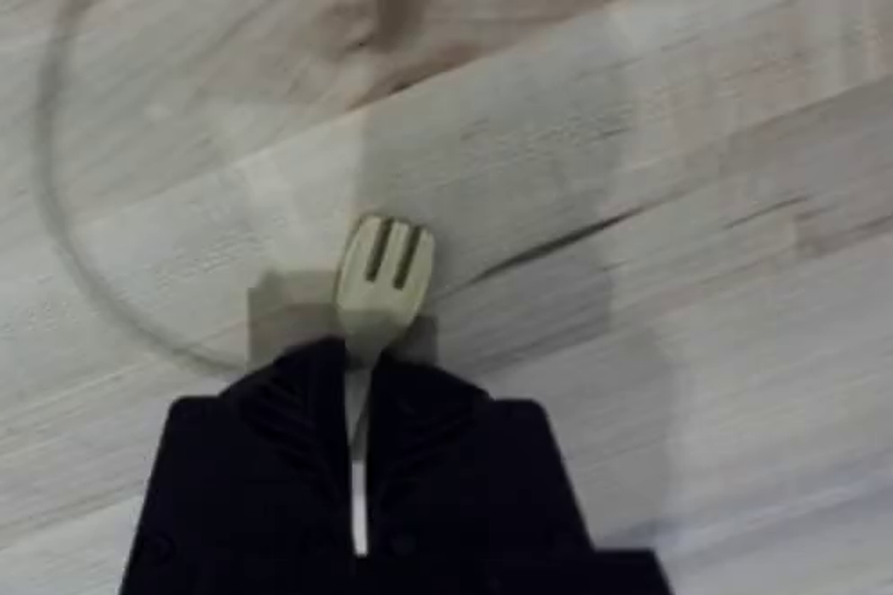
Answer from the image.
[request] How much is the width of the wooden fork? I need it in cm. Leave out the unit.
[reply] 2.7
